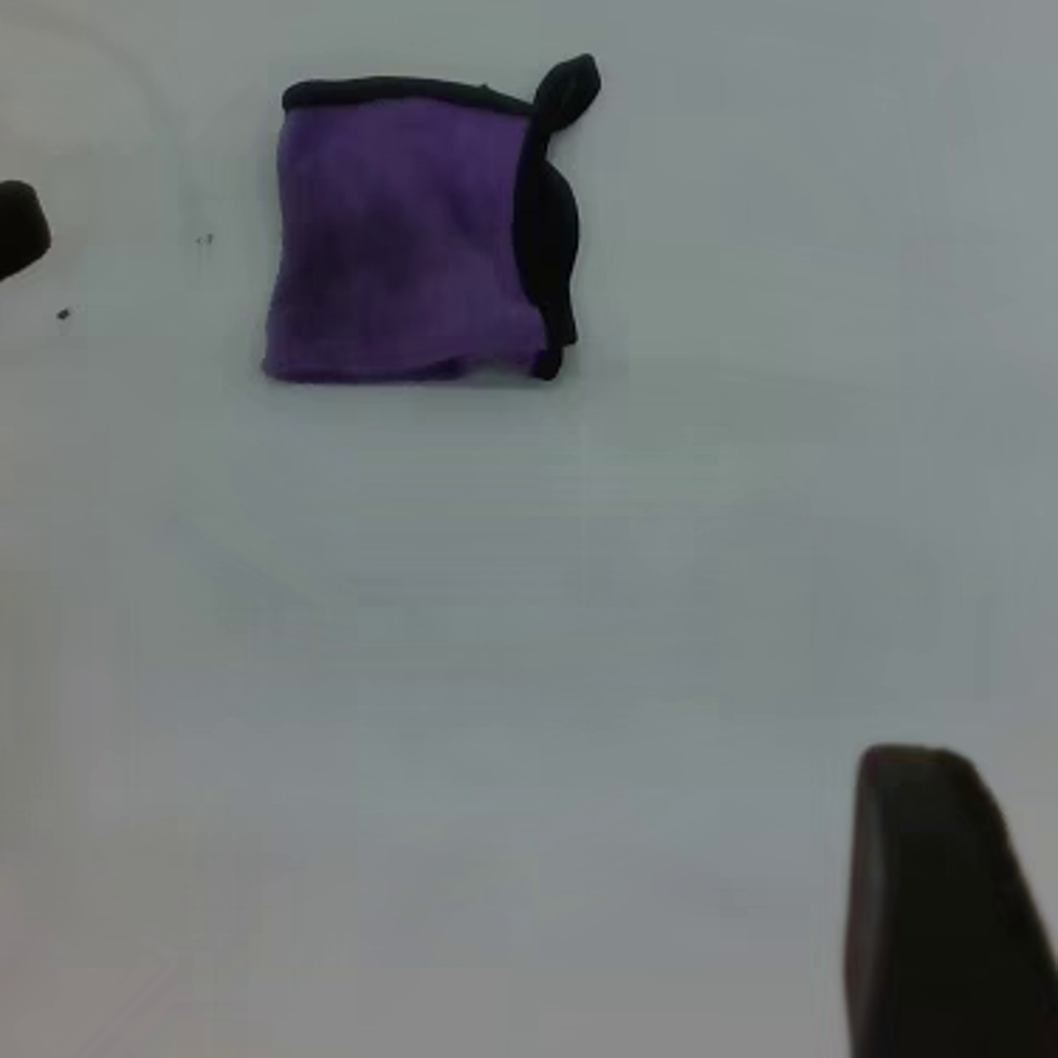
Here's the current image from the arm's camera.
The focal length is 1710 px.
Edge to edge, the rag spans ten centimetres.
The distance between the camera and the rag comes out to fifty-nine centimetres.
